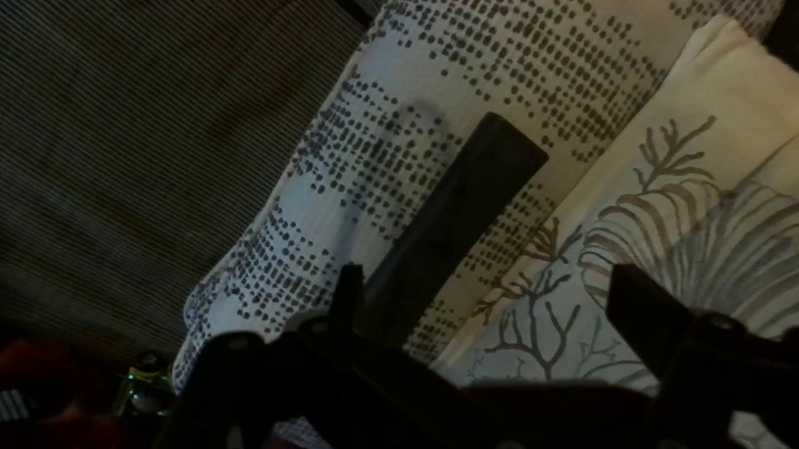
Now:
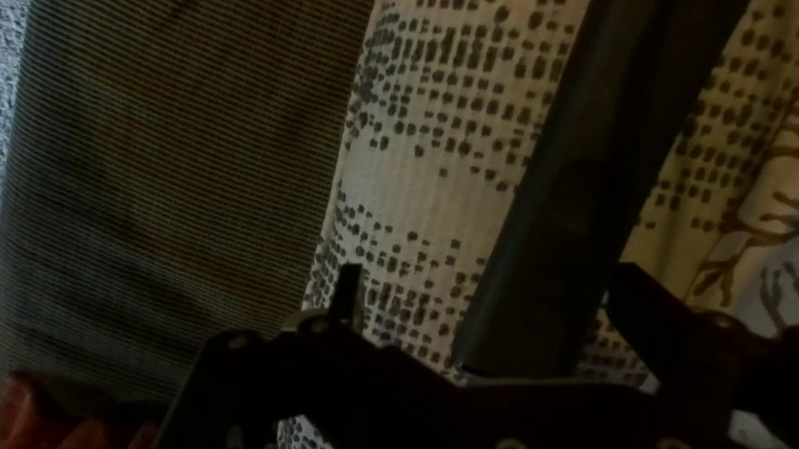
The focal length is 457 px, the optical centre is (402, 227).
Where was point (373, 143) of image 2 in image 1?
[313, 186]
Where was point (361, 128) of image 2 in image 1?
[305, 171]
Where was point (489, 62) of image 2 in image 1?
[398, 167]
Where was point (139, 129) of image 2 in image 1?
[83, 83]
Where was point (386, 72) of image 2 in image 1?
[333, 145]
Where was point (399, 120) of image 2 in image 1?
[335, 179]
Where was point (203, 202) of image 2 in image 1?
[129, 161]
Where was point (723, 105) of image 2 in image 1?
[506, 223]
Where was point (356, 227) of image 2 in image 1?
[286, 235]
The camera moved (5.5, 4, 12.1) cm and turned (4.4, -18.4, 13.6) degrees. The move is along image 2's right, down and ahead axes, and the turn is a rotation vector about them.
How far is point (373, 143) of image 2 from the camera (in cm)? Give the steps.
Same point in image 1: (313, 186)
Lens distortion: small
Without the rotation = (313, 186) rotated by (-4.4, 18.4, -13.6) degrees = (457, 226)
Disparity in x = 457 − 373 = 84 px
Pixels from centre = 457 − 402 = 55 px
Depth = (focal length × move right − pixels from centre × move ahead) / disparity = (457 × 5.5 − 55 × 12.1) / 84 = (2513.5 − 665.5) / 84 = 1848 / 84 = 22.0 cm
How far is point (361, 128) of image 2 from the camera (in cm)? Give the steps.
Same point in image 1: (305, 171)
Lens distortion: small
Without the rotation = (305, 171) rotated by (-4.4, 18.4, -13.6) degrees = (446, 214)
Disparity in y = 214 − 128 = 86 px
Pixels from centre = 214 − 227 = -13 px
Depth = (focal length × move down − pixels from centre × move ahead) / disparity = (457 × 4 − (-13) × 12.1) / 86 = (1828 − (-157.3)) / 86 = 1985.3 / 86 = 23.1 cm
